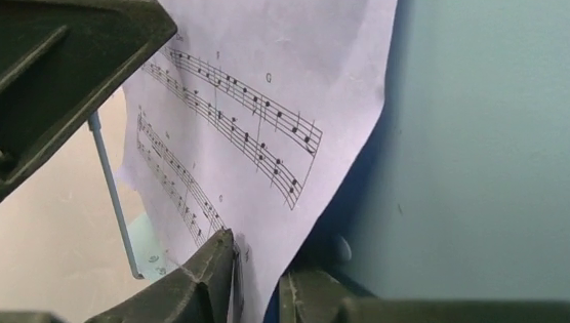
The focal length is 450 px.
**Compute the depth of the spot at (80,27) in camera coordinates. A rough figure will do.**
144mm

**Quick check: how far is the spot at (281,194) from the spot at (314,134)? A rough figure will do.**
21mm

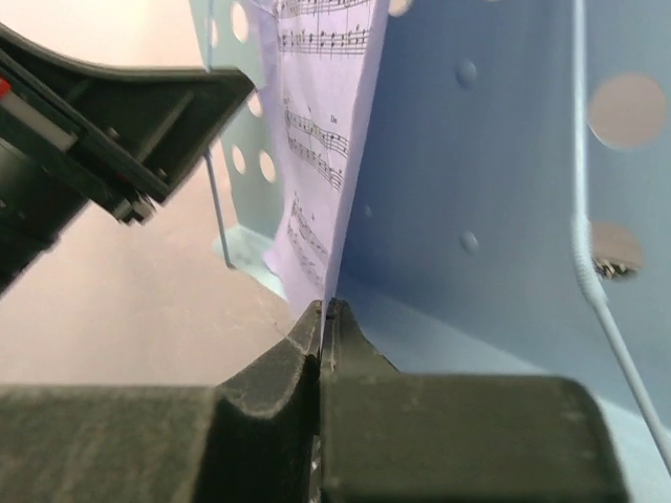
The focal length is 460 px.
**Compute the depth of the spot at (386,363) in camera coordinates. A rough figure will do.**
92mm

**Quick check: how far is the spot at (651,234) from the spot at (386,363)? A rough figure will do.**
92mm

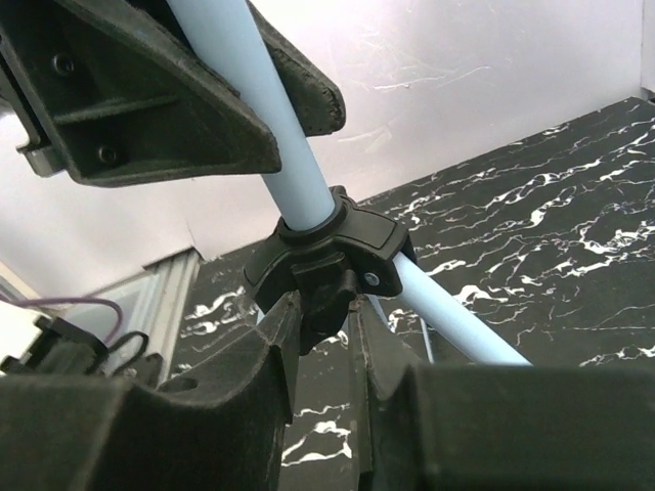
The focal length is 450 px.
**Compute the depth of the spot at (336,264) in camera coordinates. A rough figure will do.**
146mm

**Quick check: how far is the spot at (299,109) from the spot at (336,264)? A rough figure will do.**
51mm

